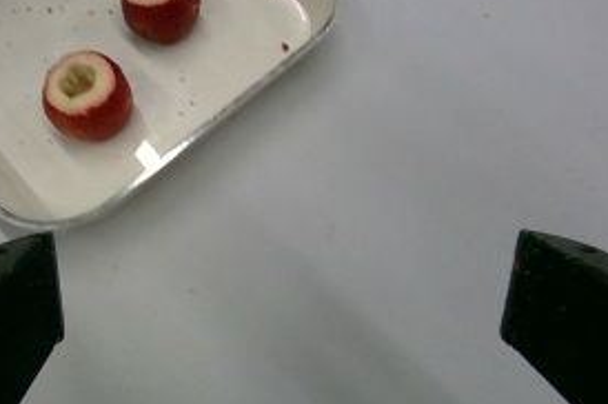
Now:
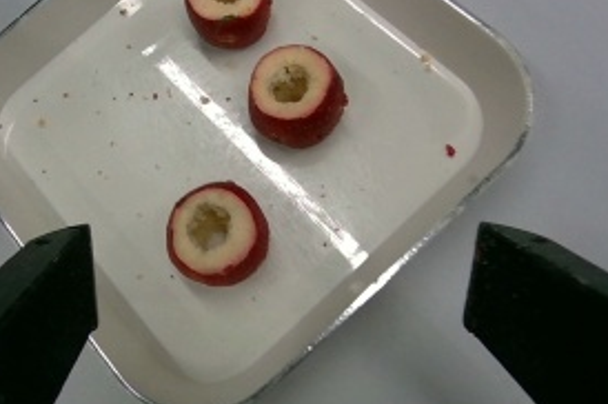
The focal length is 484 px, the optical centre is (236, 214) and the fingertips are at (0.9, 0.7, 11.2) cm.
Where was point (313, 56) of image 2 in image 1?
out of view
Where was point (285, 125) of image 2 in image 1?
[147, 12]
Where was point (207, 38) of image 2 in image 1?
out of view
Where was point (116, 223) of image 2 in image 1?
[5, 103]
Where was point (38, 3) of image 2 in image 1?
out of view
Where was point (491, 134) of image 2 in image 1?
[313, 29]
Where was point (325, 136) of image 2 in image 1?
[185, 35]
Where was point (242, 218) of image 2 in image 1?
[105, 73]
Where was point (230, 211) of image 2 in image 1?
[95, 68]
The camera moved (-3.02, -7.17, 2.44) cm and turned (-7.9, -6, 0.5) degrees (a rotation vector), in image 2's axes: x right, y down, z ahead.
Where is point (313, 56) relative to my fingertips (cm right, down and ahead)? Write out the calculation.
In image 1: out of view, so can't triangulate
Estimated depth: about 14.6 cm
Right of the camera = (x - centre x) * depth / focal length = (313 - 236) * 14.6 / 484 = 2.3 cm
Down from the camera = (y - centre y) * depth / focal length = (56 - 214) * 14.6 / 484 = -4.8 cm
Offset = (right, down, depth) - fingertips = (2.3, -4.8, 14.6) - (0.9, 0.7, 11.2) = (1.4, -5.5, 3.4) cm
Would the fingertips close on that exact spot? no
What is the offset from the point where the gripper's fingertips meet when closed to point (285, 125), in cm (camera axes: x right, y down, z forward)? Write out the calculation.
In image 1: (147, 12)
Lens distortion: small
With the camera's turn undone = (147, 12) rotated by (7.9, 6, -0.5) degrees = (192, -67)
Disparity in y = -67 - 125 = -192 px
Pixels from centre = -67 - 214 = -281 px
Depth = (focal length * move down - pixels from centre * move ahead) / disparity = (484 * (-7.17) - (-281) * 2.44) / (-192) = (-3470.28 - (-685.64)) / (-192) = -2784.64 / (-192) = 14.5 cm
Right of the camera = (x - centre x) * depth / focal length = (285 - 236) * 14.5 / 484 = 1.5 cm
Down from the camera = (y - centre y) * depth / focal length = (125 - 214) * 14.5 / 484 = -2.7 cm
Offset = (right, down, depth) - fingertips = (1.5, -2.7, 14.5) - (0.9, 0.7, 11.2) = (0.6, -3.4, 3.3) cm
Would the fingertips close on that exact spot? no
